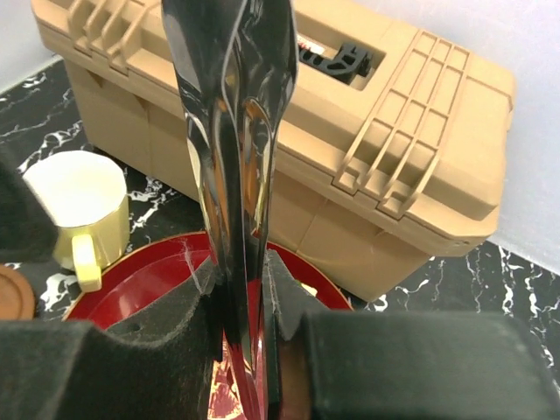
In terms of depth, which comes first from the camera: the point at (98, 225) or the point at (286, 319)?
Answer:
the point at (286, 319)
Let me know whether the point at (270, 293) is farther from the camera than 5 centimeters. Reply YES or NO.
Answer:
YES
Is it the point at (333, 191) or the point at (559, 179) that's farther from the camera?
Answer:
the point at (559, 179)
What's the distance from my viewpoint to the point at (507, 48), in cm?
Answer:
41.9 centimeters
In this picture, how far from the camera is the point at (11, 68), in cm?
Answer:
53.9 centimeters
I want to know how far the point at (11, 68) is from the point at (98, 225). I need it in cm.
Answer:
40.7 centimeters
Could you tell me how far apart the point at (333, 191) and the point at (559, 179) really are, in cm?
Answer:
34.7 centimeters
